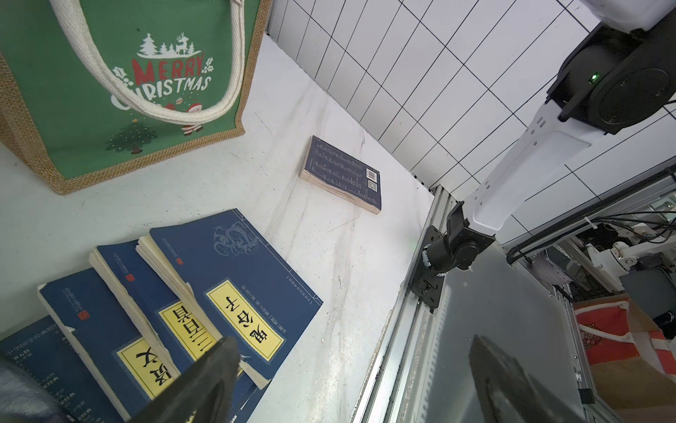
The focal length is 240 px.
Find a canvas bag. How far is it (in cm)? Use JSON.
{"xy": [158, 84], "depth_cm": 25.5}
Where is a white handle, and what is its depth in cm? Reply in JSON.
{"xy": [69, 13], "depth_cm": 15.6}
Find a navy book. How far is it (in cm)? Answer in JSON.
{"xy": [332, 169], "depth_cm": 50.0}
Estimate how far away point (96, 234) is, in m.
0.259
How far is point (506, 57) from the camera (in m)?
0.535
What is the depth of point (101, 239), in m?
0.259
